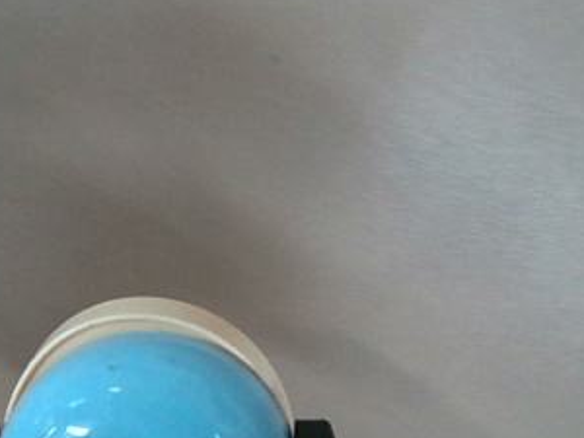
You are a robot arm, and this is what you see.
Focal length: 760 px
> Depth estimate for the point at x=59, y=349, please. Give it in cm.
14.5
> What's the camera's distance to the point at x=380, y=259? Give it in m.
0.220
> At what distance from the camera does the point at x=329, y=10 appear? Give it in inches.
8.2
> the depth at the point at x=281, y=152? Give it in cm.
21.5
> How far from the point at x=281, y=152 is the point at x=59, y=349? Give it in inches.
3.7
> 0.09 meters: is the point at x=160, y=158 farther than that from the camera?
Yep.
